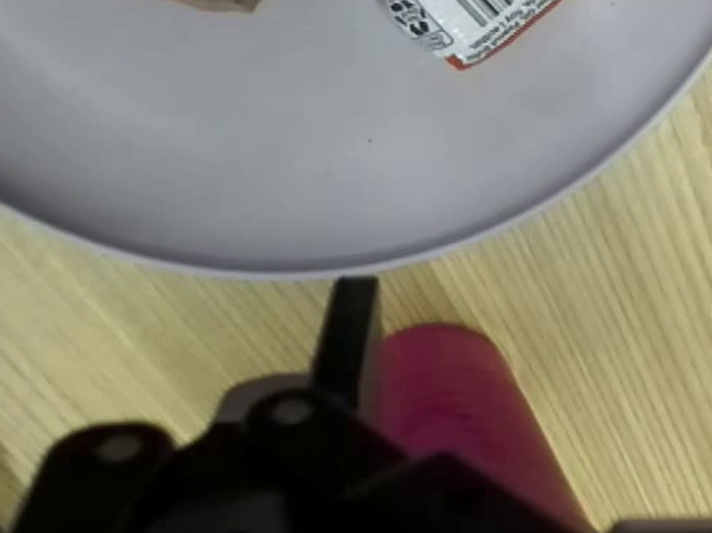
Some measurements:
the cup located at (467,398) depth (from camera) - 29 cm
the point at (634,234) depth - 32 cm
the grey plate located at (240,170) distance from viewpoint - 29 cm
